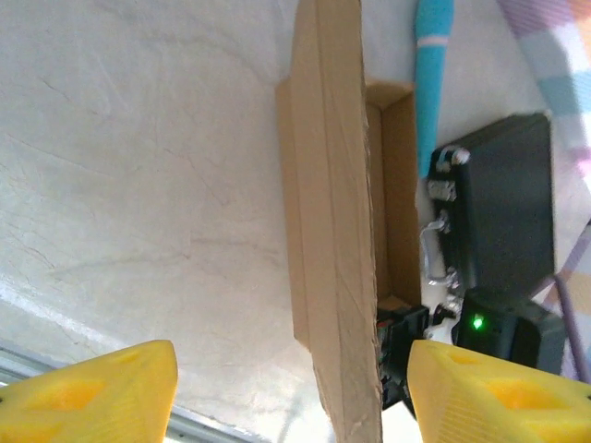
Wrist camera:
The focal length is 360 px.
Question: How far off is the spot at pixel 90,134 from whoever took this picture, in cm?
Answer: 32.7 centimetres

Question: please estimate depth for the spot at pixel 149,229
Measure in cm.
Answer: 36.5 centimetres

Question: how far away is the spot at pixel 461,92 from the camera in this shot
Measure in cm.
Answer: 53.2 centimetres

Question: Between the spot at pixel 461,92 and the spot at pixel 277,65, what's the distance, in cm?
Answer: 30.0 centimetres

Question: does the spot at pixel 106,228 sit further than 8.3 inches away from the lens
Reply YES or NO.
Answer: YES

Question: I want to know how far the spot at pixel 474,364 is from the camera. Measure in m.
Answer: 0.075 metres

